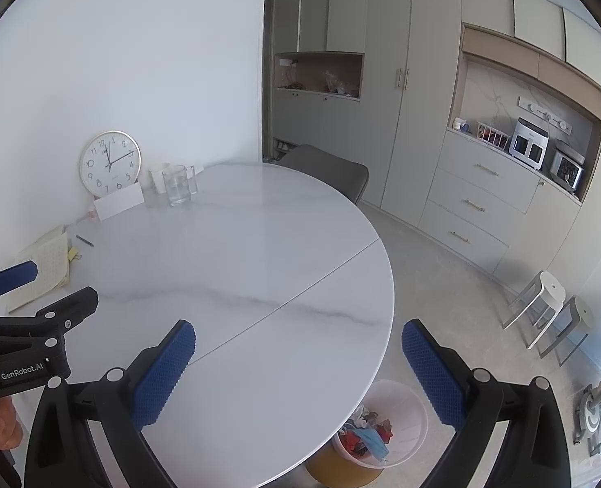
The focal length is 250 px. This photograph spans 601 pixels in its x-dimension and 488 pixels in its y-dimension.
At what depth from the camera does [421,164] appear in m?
1.75

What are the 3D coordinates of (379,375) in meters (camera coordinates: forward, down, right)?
(1.063, 0.638, 0.386)

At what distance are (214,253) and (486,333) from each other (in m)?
1.64

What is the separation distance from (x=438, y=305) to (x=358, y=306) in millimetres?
1230

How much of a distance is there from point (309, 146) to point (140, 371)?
1.11 m

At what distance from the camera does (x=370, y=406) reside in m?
0.63

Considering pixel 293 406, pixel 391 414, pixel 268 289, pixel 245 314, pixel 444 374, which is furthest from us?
pixel 391 414

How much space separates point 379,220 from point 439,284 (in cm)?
80.0

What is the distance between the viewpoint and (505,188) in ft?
4.23

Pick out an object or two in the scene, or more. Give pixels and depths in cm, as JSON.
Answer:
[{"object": "bin", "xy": [384, 432], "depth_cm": 55.6}, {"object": "table", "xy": [258, 236], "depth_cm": 66.5}]

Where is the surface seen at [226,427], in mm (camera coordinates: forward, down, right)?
(294, 277, -111)

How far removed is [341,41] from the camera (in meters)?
1.66

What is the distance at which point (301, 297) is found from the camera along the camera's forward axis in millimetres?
512

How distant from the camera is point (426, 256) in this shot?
70.42 inches

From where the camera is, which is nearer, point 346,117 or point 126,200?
point 126,200

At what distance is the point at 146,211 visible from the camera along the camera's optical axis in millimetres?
758

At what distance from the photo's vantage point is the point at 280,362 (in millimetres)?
395

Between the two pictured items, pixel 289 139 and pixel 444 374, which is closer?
pixel 444 374
